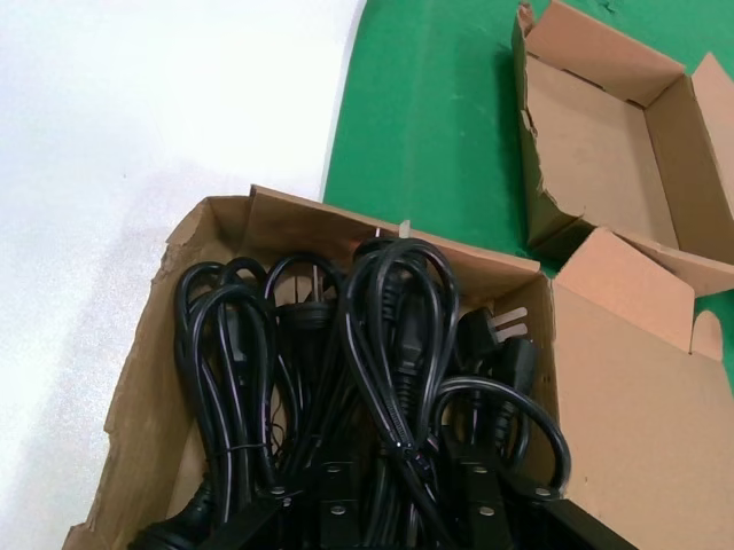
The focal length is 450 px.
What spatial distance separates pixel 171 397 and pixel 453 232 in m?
0.219

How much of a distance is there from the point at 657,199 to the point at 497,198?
20.0 centimetres

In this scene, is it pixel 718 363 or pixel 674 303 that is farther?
pixel 718 363

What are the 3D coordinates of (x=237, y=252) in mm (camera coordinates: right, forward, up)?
(-78, 266, 15)

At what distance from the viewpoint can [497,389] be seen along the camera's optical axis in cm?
21.4

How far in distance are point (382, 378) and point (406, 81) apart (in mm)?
291

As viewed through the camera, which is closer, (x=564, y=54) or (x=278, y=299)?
(x=278, y=299)

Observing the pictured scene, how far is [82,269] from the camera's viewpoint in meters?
0.237

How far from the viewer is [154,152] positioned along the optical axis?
27.8cm

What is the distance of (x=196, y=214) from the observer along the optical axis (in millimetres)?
227

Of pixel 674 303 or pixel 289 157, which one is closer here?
pixel 289 157

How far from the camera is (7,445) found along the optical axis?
7.80 inches

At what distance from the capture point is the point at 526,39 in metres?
0.443

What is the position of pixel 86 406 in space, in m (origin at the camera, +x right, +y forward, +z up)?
(-0.136, 0.214, -0.062)

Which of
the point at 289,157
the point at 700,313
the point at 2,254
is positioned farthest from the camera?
the point at 700,313

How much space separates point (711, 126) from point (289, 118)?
414 millimetres

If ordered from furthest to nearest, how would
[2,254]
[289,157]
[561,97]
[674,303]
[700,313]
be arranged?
1. [561,97]
2. [700,313]
3. [674,303]
4. [289,157]
5. [2,254]

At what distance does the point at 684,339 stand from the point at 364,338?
0.989 feet

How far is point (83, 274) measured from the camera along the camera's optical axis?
236mm

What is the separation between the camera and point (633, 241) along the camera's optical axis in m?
0.317

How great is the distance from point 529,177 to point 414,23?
0.604ft

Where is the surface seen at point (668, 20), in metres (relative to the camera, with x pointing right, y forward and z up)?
(0.418, 0.622, 0.361)

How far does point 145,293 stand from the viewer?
24.3 centimetres
